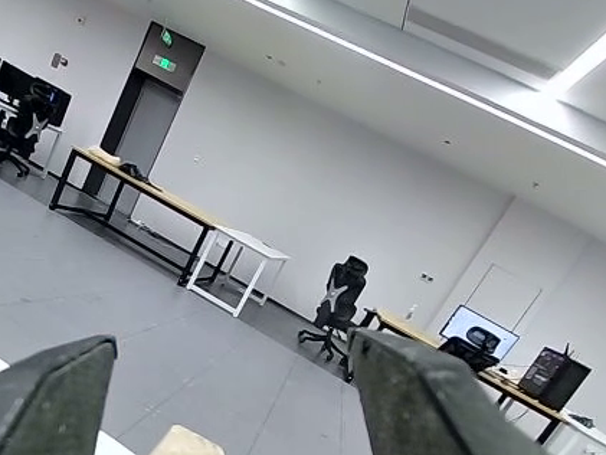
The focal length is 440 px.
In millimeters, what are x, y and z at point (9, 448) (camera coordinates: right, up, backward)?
(-39, -29, -51)

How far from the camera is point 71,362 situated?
71 mm

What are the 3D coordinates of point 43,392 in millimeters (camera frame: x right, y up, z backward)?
(-40, -25, -60)

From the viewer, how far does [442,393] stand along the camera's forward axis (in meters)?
0.066

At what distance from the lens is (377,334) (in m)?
0.089

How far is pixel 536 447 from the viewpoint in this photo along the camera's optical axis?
2.47 inches

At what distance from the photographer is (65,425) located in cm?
6.6

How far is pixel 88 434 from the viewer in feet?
0.251

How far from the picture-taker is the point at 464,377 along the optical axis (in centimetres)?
7.1

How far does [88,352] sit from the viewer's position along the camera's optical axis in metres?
0.078

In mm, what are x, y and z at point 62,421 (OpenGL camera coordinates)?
(-41, -32, -66)

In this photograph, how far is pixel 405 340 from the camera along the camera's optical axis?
83 millimetres
